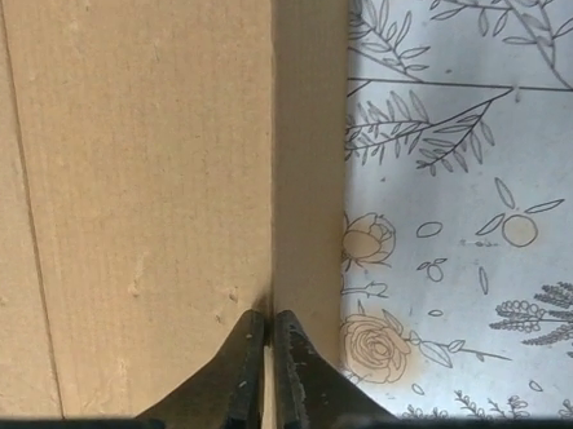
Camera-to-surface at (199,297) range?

I'd estimate 0.149 meters.

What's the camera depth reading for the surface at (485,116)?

About 0.155 meters from the camera.

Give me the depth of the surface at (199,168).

Around 0.140 meters.

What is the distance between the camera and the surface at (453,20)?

0.153 meters from the camera.

